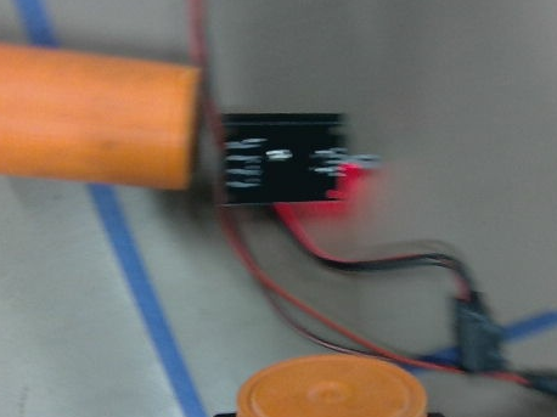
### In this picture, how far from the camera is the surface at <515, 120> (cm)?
24.8 centimetres.

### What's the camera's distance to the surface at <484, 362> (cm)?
25.6 centimetres from the camera.

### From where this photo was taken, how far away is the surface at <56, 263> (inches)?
9.5 inches, roughly.

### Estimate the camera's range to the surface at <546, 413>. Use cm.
Its depth is about 27.5 centimetres.

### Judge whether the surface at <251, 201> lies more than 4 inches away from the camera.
Yes

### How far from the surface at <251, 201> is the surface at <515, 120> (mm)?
122 millimetres or so.

